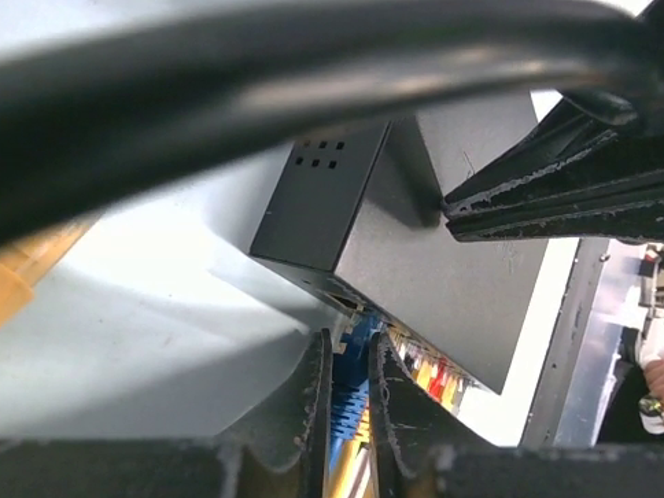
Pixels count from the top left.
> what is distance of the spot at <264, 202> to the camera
13.5 cm
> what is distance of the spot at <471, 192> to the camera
14.0 cm
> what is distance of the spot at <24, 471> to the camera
3.7 cm
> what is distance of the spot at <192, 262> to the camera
12.0 cm
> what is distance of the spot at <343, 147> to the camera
13.4 cm
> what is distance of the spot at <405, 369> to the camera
11.6 cm
